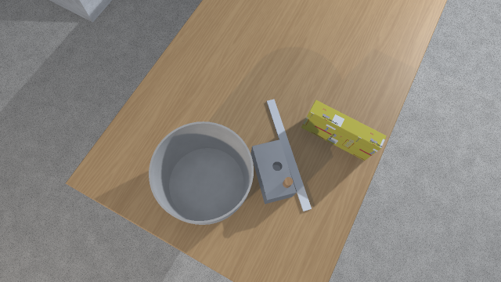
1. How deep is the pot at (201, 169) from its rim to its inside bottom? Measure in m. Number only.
0.114
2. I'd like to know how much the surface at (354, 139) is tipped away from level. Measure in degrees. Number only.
89
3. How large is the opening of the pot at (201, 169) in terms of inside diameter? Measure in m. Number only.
0.174
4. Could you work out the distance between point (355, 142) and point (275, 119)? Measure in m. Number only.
0.176
